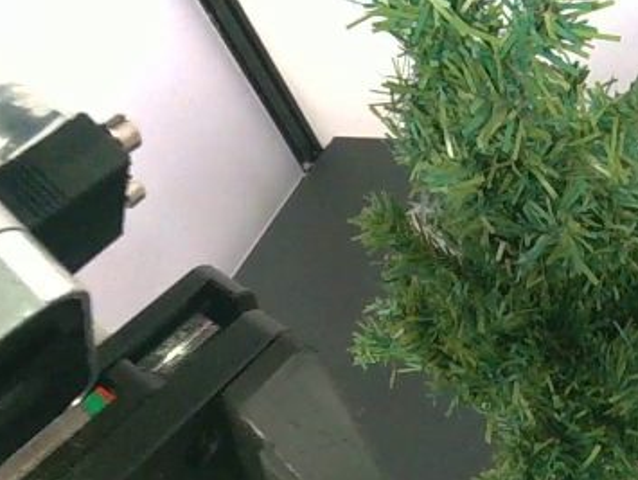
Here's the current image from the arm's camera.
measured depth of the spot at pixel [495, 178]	26.7 centimetres
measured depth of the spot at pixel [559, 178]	24.9 centimetres
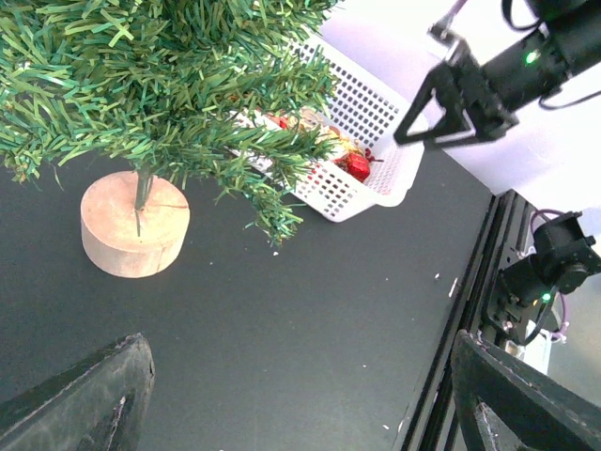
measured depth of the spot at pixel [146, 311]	34.2 centimetres
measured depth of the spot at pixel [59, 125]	18.0 centimetres
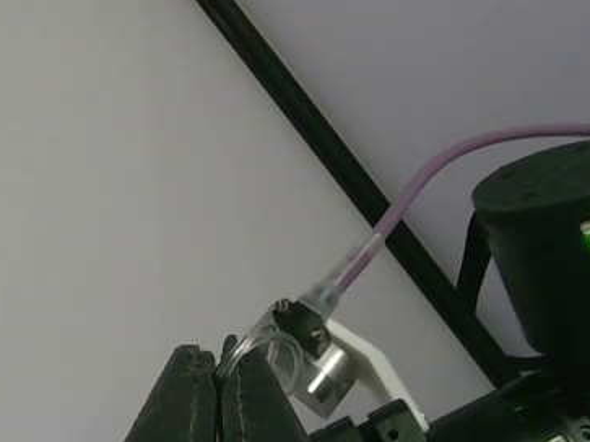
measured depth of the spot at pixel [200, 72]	73.3 centimetres
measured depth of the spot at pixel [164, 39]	70.9 centimetres
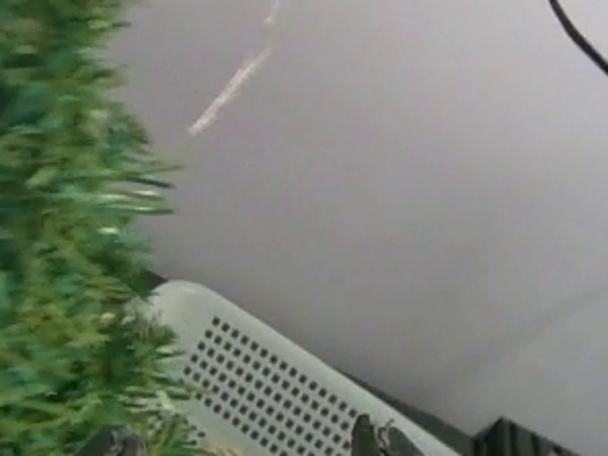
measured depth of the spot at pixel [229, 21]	86.9 centimetres
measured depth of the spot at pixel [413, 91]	86.3 centimetres
